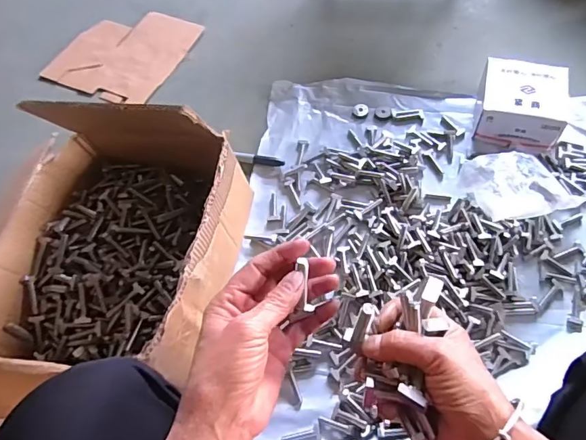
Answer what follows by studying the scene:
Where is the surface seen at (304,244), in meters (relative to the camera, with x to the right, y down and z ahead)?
(0.010, 0.018, 0.347)

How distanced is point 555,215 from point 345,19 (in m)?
0.625

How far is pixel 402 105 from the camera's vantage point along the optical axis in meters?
0.861

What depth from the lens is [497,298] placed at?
65.2 cm

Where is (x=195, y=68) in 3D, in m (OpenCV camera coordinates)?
(-0.206, -0.328, 0.975)

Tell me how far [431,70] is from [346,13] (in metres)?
0.256

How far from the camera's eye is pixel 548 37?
896 mm

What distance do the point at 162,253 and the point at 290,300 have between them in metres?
0.400

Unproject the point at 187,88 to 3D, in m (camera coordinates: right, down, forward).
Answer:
(-0.218, -0.277, 0.953)

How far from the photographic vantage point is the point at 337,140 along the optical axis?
2.773ft

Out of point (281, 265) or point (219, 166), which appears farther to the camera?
point (219, 166)

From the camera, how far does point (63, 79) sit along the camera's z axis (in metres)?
1.008

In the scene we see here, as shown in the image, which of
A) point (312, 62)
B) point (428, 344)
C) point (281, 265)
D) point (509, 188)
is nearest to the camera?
point (428, 344)

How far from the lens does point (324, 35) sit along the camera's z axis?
0.980 metres

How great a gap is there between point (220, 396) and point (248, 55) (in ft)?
2.753

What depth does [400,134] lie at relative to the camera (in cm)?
83.0

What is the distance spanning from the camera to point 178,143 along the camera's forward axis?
2.067 ft

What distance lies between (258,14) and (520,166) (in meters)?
0.705

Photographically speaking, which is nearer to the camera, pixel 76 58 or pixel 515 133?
pixel 515 133

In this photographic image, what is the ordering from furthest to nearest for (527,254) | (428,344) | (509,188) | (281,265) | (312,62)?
(312,62), (527,254), (509,188), (281,265), (428,344)

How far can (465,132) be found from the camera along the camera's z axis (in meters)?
0.808

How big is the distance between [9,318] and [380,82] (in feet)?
2.377

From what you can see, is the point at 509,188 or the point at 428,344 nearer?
the point at 428,344
